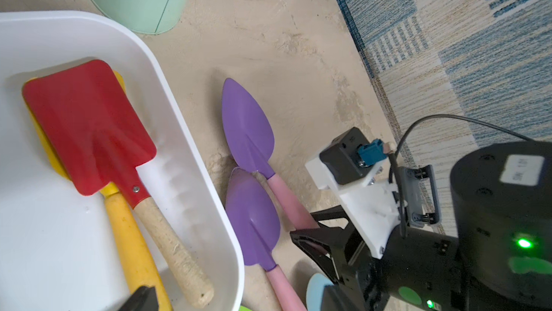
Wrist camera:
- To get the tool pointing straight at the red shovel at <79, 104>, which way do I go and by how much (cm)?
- left 12.9 cm, up 3.1 cm
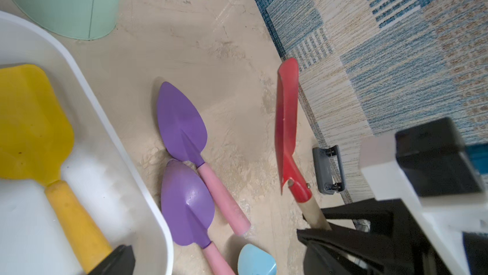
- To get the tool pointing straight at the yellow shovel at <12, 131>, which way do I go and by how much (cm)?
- left 17.4 cm, up 2.3 cm
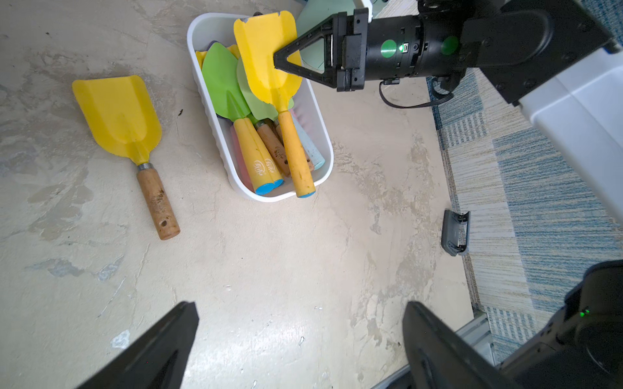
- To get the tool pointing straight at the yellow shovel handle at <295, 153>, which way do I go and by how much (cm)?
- left 0.7 cm, up 0.7 cm
